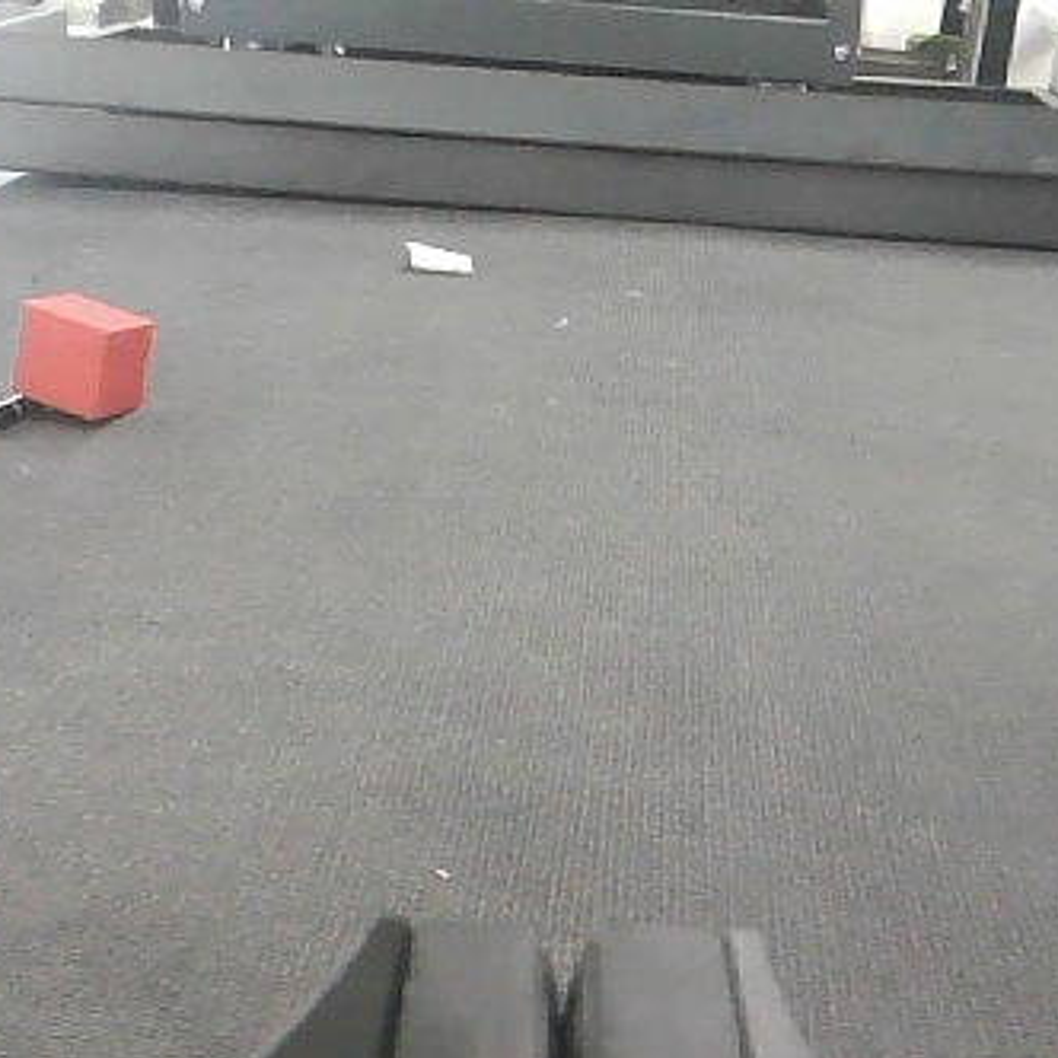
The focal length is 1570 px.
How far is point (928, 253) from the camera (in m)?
0.985
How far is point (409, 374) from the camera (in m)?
0.670
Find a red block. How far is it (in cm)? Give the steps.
Position in the image: (81, 364)
Edge pixels: (20, 347), (149, 367)
Size in the image = sqrt((149 - 20)^2 + (367 - 347)^2) = 131 px
Actual size ≈ 5.0 cm
Depth = focal length * actual size / size in the image = 1570 * 5.0 / 131 = 59.9 cm
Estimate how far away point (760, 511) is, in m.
0.558
